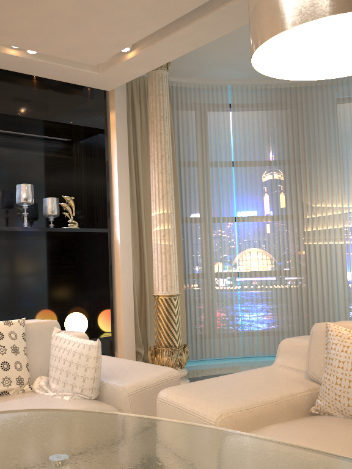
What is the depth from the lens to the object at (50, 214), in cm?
496.5
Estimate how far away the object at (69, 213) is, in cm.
479.4
